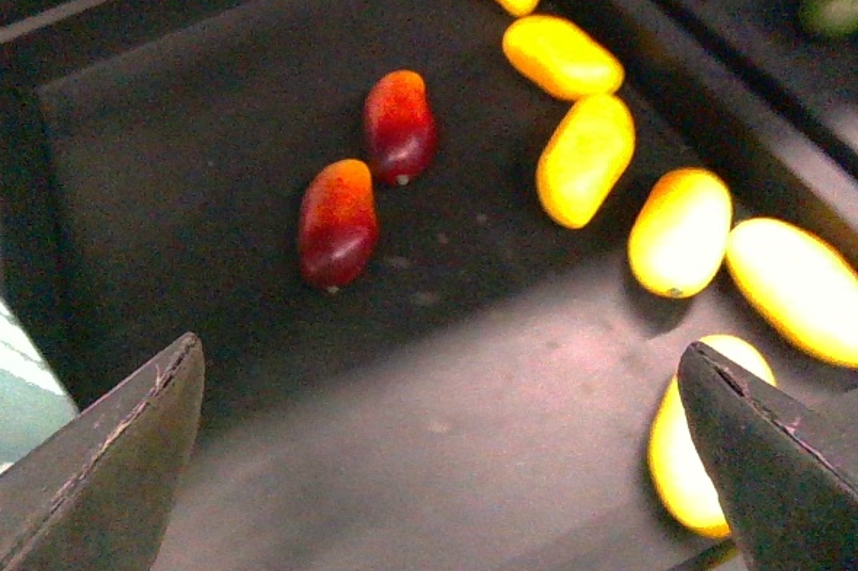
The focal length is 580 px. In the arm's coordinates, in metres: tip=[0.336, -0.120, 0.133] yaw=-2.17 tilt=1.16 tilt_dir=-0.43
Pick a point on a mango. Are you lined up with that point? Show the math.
Mango: pixel (338, 223)
Where the gripper would land if lowered straight down: (588, 549)
Offset right in the picture ~ -0.149 m
Offset up in the picture ~ 0.230 m
Picture right, in the arm's axes = (cos(yaw), sin(yaw)) = (cos(-2.17), sin(-2.17)) = (-0.564, -0.826)
Picture up, in the arm's axes = (-sin(yaw), cos(yaw)) = (0.826, -0.564)
Move = offset right * picture right + offset up * picture up = -0.149 * (-0.564, -0.826) + 0.230 * (0.826, -0.564) = (0.274, -0.007) m
New position = tip + move = (0.336, -0.120) + (0.274, -0.007) = (0.610, -0.127) m
Distance to move = sqrt(0.274**2 + (-0.007)**2) = 0.274 m
Lined up (within 0.02 m)? 0.274 >= 0.02, so no
